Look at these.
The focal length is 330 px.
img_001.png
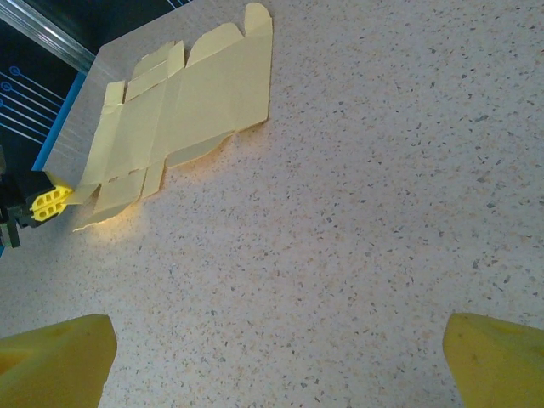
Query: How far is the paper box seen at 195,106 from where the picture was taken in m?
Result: Roughly 0.41 meters.
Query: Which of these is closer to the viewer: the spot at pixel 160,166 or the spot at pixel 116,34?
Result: The spot at pixel 160,166, by the look of it.
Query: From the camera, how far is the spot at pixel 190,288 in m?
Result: It's 0.30 meters away.
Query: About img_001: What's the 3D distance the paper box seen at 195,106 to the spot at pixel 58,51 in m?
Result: It comes to 0.52 meters.
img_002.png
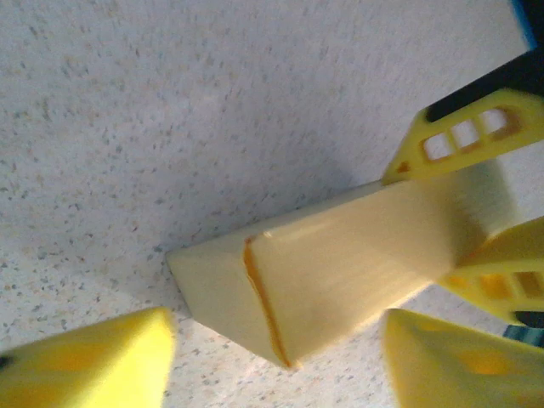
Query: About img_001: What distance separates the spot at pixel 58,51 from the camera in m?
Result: About 0.71 meters.
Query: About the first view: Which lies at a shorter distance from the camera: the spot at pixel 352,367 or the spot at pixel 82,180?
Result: The spot at pixel 352,367, it seems.
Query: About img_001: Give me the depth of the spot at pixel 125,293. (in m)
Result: Looks like 0.35 meters.
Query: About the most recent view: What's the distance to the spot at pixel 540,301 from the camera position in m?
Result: Somewhere near 0.11 meters.
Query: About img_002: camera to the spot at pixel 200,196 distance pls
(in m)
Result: Somewhere near 0.20 meters.
